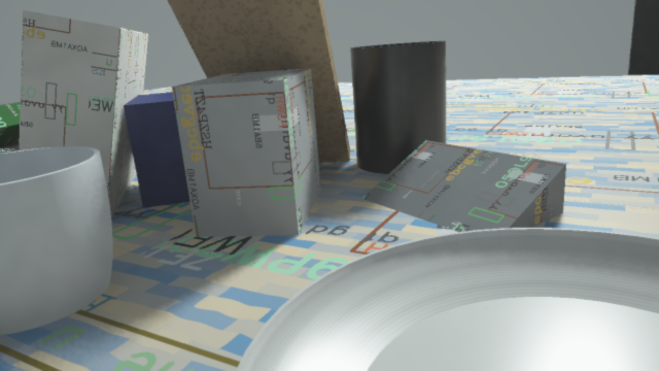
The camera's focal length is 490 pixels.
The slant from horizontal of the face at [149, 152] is 90 degrees.
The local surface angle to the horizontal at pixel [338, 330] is 24 degrees.
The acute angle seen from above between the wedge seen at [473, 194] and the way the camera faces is 34 degrees.
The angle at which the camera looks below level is 17 degrees.
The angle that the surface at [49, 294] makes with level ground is 78 degrees.
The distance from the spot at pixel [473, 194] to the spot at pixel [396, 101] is 107mm.
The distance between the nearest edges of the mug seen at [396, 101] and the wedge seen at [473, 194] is 18mm.
